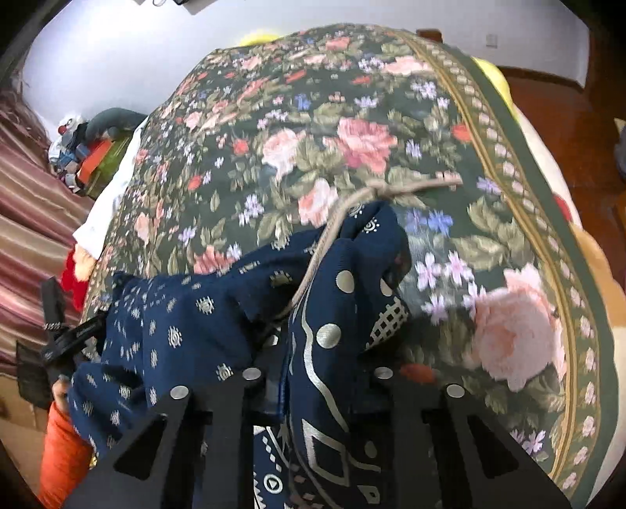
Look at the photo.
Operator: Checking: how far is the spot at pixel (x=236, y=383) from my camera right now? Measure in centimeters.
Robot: 7.4 centimeters.
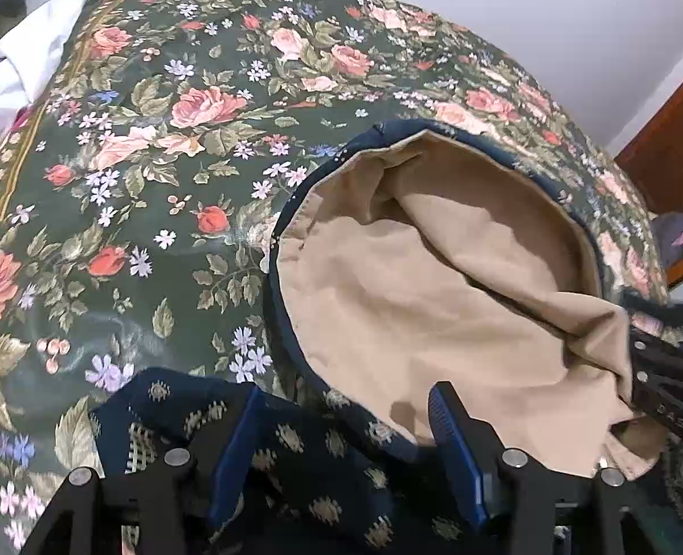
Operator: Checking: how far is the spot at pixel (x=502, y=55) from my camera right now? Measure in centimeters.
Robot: 42.9 centimeters.
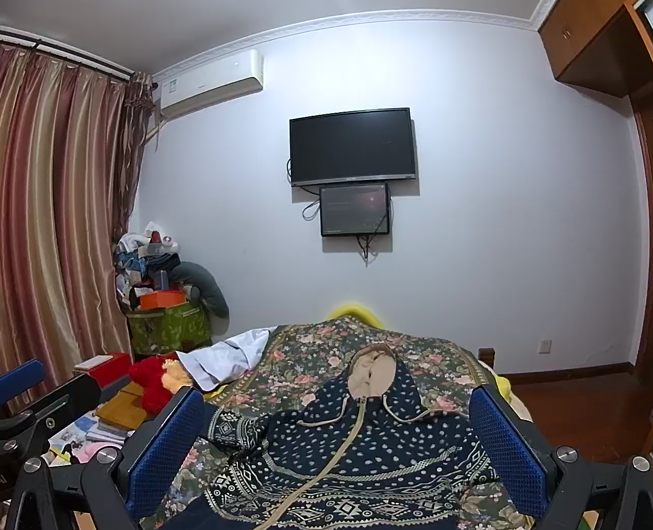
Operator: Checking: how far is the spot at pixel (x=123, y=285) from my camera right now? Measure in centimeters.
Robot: 182.3 centimeters.
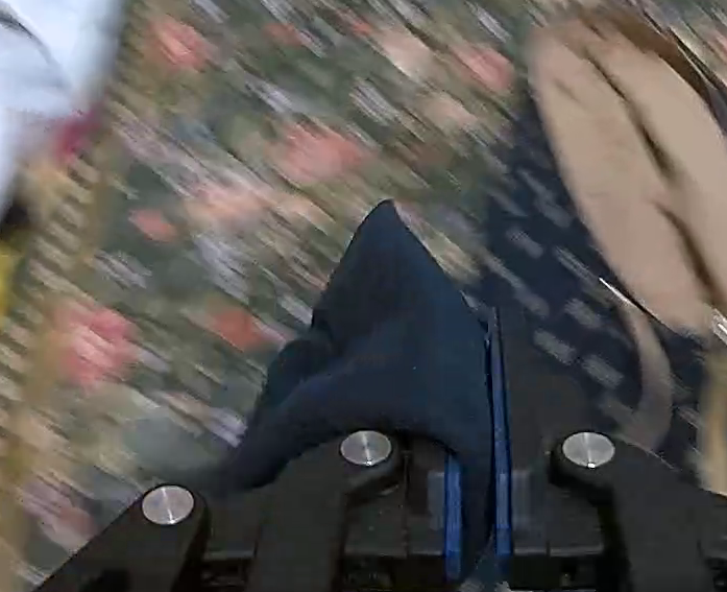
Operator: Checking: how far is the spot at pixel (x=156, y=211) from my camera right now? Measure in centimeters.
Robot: 42.2 centimeters.
